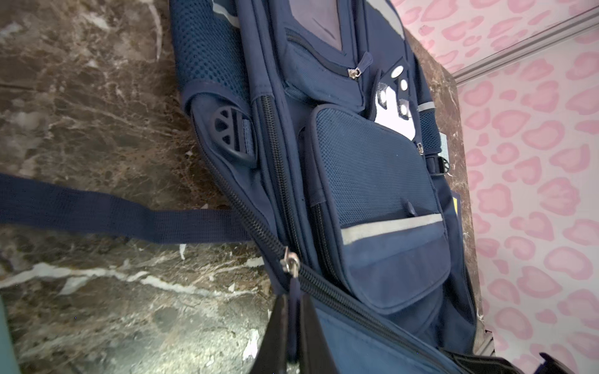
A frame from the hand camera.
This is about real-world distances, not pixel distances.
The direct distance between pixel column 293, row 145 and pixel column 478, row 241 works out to 792 millimeters.
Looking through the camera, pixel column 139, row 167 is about 155 millimeters away.
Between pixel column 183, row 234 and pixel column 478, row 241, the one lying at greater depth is pixel column 478, row 241.
